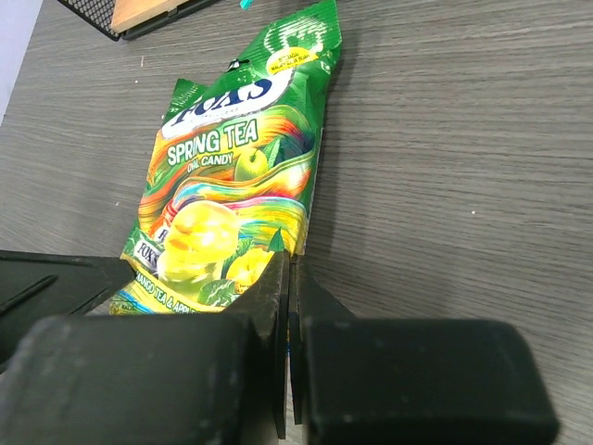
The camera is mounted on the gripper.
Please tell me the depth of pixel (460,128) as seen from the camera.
6.1 in.
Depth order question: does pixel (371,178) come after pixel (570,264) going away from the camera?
Yes.
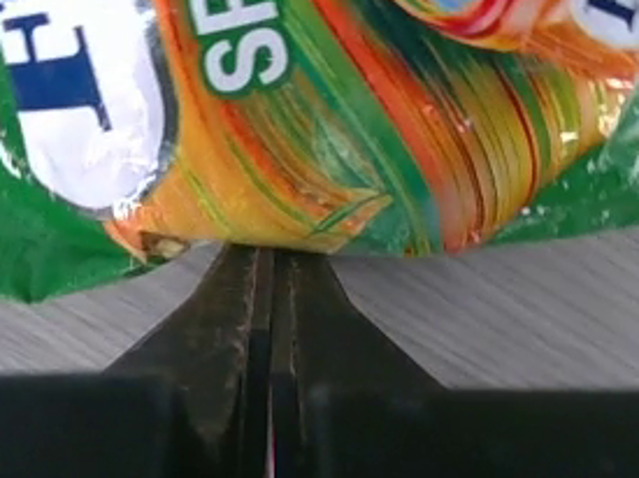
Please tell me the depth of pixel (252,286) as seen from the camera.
4.5 in.
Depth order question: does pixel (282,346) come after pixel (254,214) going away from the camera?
No.
